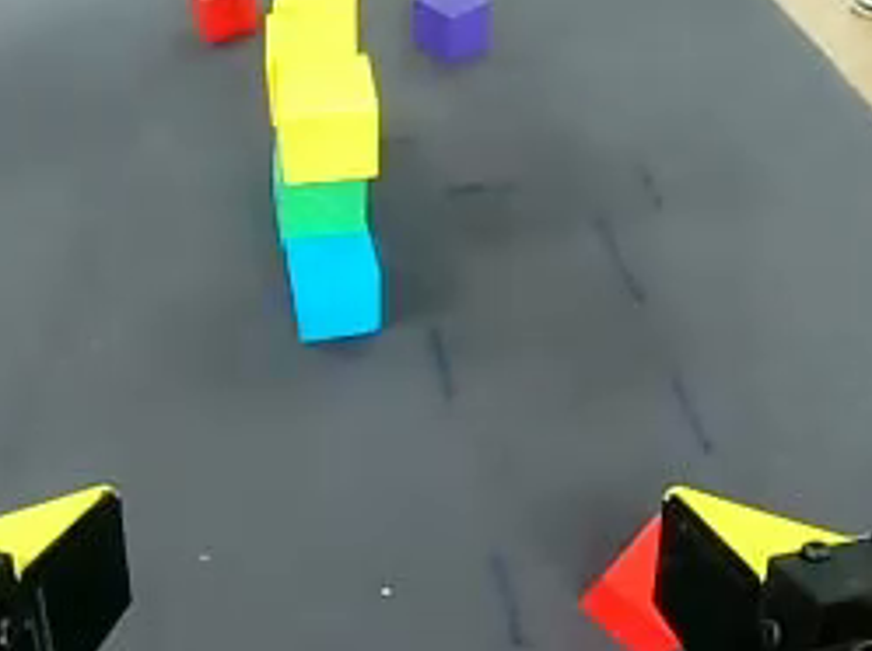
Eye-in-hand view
Input: If the arm picks up the small purple cube at [446, 12] and sets it down on the red cube at [229, 12], is its sideways motion in the image leftward?
Output: Yes
Input: If you nudge a selection box from the red cube at [229, 12] to the small purple cube at [446, 12] on this image using arrow keys, do you press right or left?
Output: Right
